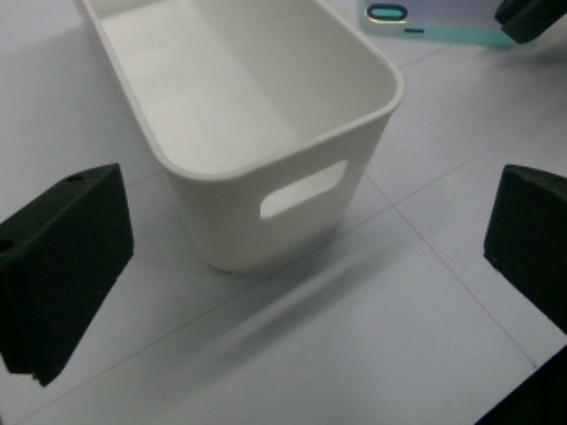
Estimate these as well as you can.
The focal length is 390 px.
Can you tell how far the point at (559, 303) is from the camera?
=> approximately 7.5 centimeters
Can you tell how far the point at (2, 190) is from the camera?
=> approximately 22.7 centimeters
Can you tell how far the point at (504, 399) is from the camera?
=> approximately 17.7 centimeters
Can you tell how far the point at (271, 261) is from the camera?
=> approximately 20.9 centimeters
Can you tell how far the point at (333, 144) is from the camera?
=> approximately 13.5 centimeters
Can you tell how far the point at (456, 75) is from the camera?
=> approximately 29.0 centimeters
